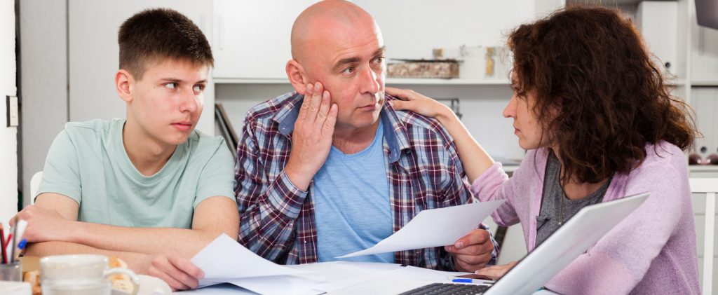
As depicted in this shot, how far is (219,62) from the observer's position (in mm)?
3084

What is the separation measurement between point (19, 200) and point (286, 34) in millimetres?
1347

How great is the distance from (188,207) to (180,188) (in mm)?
52

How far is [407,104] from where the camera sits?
1.61m

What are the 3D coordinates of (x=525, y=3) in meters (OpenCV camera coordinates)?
(0.88, -0.76, 3.57)

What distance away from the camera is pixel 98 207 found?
1.50 metres

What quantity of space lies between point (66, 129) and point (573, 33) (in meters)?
1.13

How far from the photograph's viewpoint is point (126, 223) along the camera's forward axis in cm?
150

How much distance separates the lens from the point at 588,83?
1.04 m

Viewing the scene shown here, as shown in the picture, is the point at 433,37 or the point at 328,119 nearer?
the point at 328,119

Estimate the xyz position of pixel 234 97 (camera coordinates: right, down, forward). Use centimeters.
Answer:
(-64, -26, 346)

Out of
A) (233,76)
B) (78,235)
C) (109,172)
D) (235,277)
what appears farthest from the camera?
(233,76)

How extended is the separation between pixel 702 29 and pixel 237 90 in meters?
2.31

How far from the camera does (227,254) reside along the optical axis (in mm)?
1004

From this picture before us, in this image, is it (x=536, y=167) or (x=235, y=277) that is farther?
(x=536, y=167)

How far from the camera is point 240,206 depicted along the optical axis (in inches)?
60.2

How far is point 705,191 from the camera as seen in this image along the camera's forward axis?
129cm

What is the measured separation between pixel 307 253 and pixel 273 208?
0.16 meters

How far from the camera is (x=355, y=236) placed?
5.00 ft

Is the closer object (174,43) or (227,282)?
(227,282)

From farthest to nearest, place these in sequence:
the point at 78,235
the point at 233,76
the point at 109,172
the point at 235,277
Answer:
the point at 233,76 → the point at 109,172 → the point at 78,235 → the point at 235,277

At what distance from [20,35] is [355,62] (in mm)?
1953

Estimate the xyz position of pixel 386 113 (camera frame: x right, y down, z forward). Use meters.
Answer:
(0.07, -0.08, 1.63)
